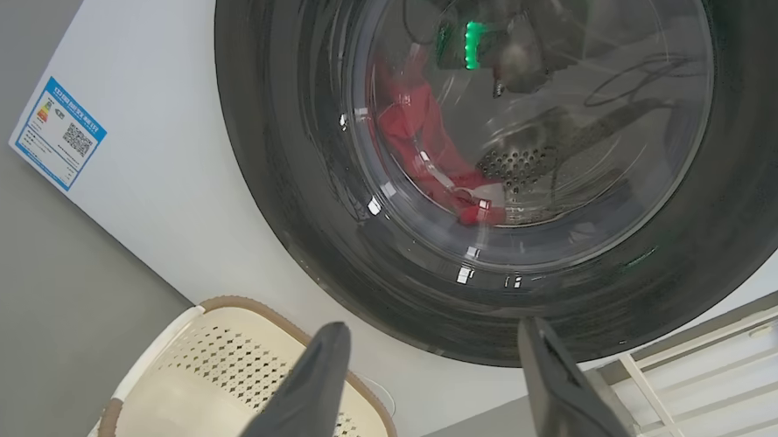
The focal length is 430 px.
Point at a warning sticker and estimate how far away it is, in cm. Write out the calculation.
Position in the image: (59, 138)
Edges: (32, 111), (88, 159)
Size in the image = sqrt((88 - 32)^2 + (159 - 111)^2) = 74 px
Real size ≈ 6.3 cm
Distance = focal length * real size / size in the image = 430 * 6.3 / 74 = 36.6 cm
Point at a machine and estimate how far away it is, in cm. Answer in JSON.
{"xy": [433, 145], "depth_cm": 41.2}
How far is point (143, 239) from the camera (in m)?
0.44
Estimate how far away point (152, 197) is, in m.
0.41
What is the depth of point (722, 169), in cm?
32.0
